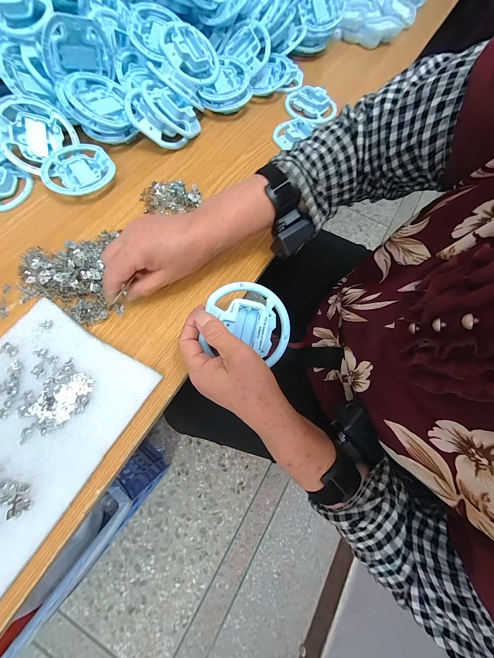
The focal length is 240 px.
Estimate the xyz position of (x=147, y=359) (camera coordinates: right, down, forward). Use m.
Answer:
(-0.122, 0.036, 0.288)

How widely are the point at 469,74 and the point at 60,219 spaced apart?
491 millimetres

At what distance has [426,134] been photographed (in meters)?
0.214

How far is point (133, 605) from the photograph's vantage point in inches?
32.56

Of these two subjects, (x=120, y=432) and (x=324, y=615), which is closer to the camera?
(x=120, y=432)

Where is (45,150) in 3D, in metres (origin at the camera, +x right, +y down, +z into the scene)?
(-0.328, -0.291, 0.373)

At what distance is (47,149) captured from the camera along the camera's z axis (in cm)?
37.5

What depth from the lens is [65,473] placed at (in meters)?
0.238

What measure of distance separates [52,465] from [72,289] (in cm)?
20.3

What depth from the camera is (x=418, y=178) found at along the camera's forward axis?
256 mm

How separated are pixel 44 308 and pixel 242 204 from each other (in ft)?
0.903

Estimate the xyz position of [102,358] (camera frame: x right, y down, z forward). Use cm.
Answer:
(-17.1, 3.4, 27.7)

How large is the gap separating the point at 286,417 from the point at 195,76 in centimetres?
59.4

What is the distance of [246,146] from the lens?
0.440 meters

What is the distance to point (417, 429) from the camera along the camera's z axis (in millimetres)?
215

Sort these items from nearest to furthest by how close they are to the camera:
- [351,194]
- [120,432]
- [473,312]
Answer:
1. [473,312]
2. [120,432]
3. [351,194]

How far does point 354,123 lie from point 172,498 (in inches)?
45.19

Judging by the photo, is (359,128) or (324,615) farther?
(324,615)

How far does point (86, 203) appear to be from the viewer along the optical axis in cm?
36.8

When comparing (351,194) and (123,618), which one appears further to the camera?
(123,618)

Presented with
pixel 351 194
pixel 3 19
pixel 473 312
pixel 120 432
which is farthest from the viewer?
pixel 3 19

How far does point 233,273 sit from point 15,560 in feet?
1.216

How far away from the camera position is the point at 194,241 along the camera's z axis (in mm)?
255
